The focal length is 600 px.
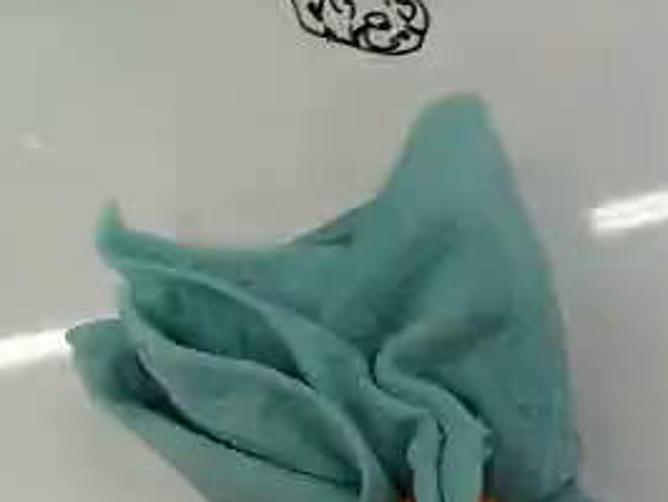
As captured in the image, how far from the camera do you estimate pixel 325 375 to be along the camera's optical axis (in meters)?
0.159

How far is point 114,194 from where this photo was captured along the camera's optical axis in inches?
10.90

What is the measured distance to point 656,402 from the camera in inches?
7.61

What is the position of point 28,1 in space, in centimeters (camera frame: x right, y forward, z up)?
(-13.1, 32.5, 10.4)

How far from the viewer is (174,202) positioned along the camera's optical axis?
0.269 m

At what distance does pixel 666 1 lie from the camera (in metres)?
0.255

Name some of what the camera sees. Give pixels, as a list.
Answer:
- rumpled green cloth towel [345, 327]

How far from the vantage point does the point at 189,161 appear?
0.275 metres

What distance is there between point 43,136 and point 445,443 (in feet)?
0.768

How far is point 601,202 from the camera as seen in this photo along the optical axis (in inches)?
8.98

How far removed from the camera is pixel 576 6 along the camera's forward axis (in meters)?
0.263

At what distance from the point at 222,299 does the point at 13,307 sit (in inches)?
4.87

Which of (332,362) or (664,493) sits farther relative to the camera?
(664,493)

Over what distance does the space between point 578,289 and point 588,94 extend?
0.081 m

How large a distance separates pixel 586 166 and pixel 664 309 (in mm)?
64

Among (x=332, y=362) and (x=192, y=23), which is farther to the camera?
(x=192, y=23)

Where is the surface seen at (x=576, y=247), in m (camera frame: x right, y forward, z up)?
(0.091, 0.223, 0.003)

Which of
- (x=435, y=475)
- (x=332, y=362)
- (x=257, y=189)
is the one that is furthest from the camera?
(x=257, y=189)
